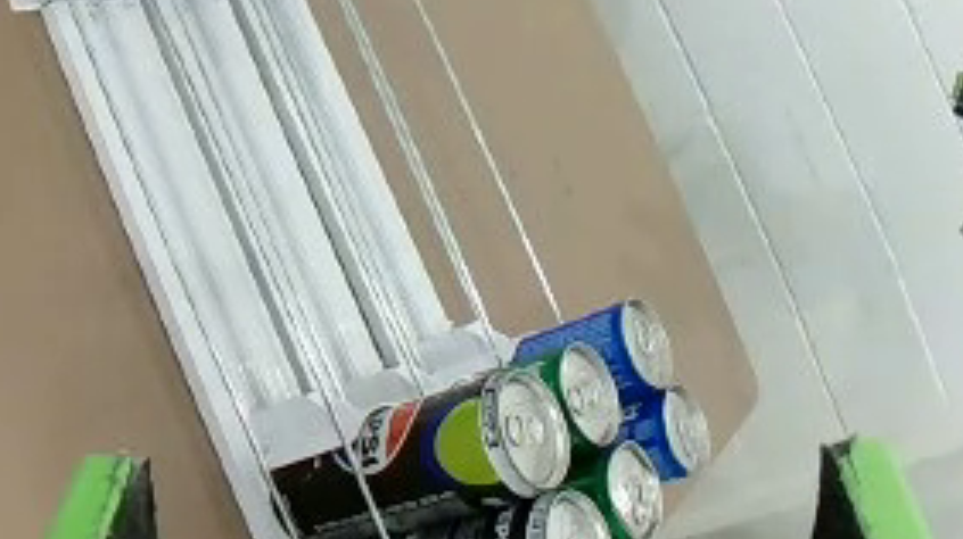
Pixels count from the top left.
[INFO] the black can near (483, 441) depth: 49.1 centimeters.
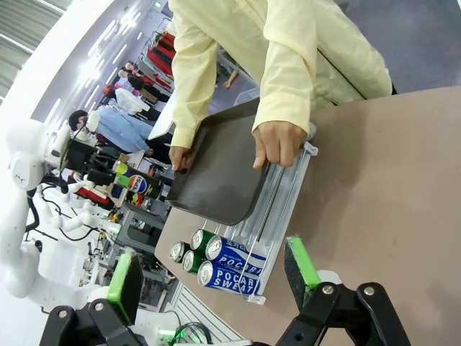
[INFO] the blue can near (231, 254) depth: 50.5 centimeters.
